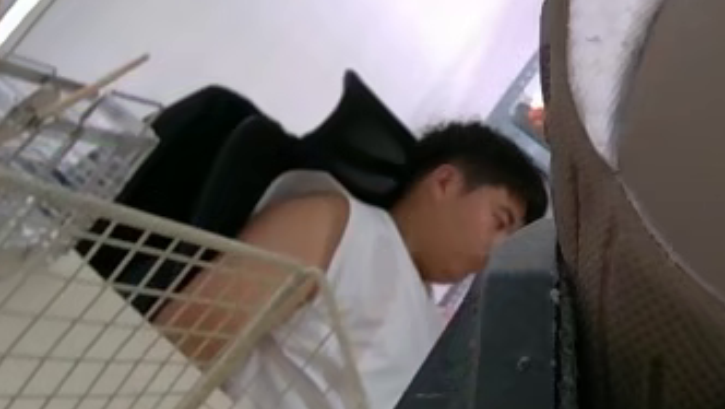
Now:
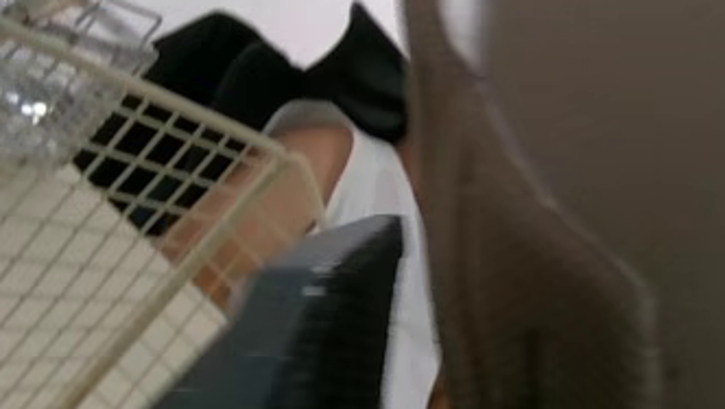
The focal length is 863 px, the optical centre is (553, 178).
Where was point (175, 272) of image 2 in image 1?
[194, 386]
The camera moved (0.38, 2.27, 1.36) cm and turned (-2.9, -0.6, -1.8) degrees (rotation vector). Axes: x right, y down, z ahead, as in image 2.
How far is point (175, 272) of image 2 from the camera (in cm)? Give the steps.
Same point in image 1: (194, 386)
Lens distortion: small
With the camera's turn undone = (194, 386) rotated by (2.9, 0.6, 1.8) degrees = (203, 329)
Parallax in y = 329 - 272 = 57 px
Pixels from centre = 329 - 178 = 151 px
Depth = (focal length * move down - pixels from centre * move ahead) / parallax = (863 * 2.27 - 151 * 1.36) / 57 = (1959.01 - 205.36) / 57 = 1753.65 / 57 = 30.8 cm
